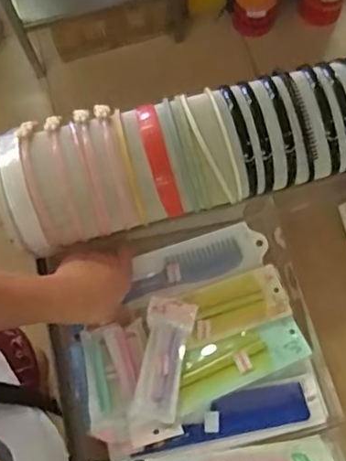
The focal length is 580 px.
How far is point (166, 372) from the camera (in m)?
0.694
